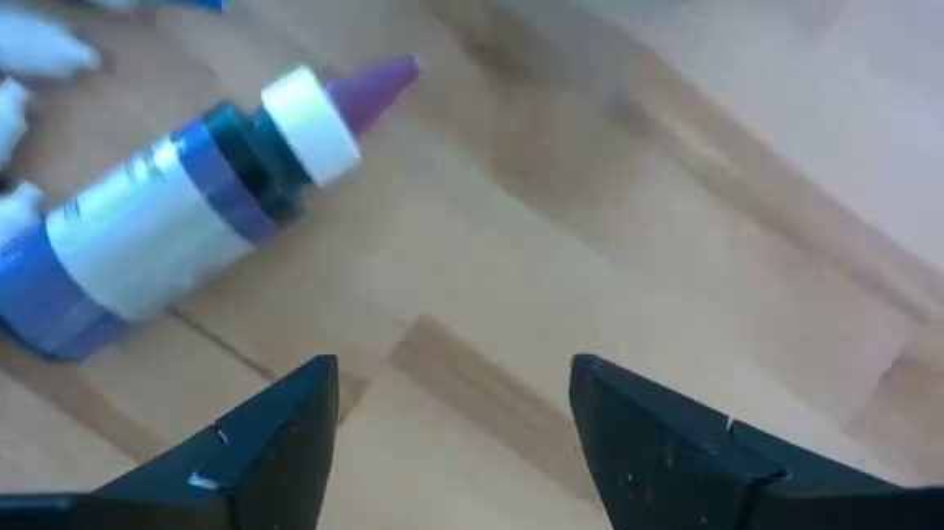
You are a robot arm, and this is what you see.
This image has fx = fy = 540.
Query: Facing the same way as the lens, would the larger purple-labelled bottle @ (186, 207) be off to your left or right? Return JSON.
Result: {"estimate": "left"}
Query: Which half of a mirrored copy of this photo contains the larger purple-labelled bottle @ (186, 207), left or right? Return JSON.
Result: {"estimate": "right"}
